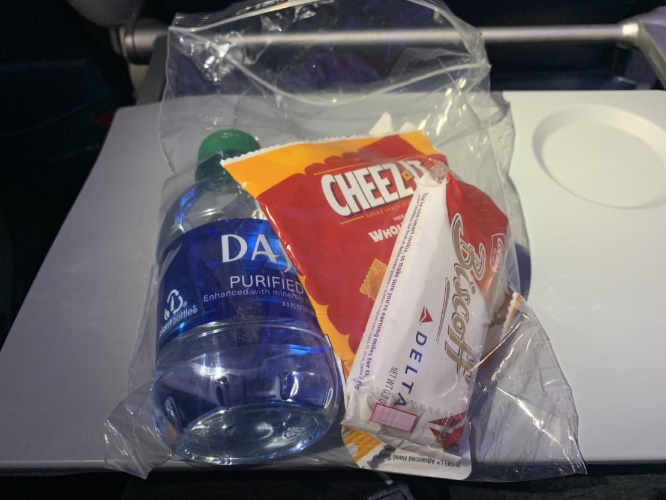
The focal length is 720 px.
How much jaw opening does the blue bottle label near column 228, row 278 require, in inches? Approximately 2.0 inches.
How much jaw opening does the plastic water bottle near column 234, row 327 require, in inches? Approximately 2.4 inches.
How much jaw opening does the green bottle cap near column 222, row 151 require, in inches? Approximately 1.1 inches.
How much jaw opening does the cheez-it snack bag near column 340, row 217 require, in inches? Approximately 3.6 inches.
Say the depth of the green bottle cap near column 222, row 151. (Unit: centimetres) The depth is 30.6 centimetres.
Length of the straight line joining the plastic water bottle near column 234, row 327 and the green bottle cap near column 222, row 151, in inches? 3.2 inches or so.
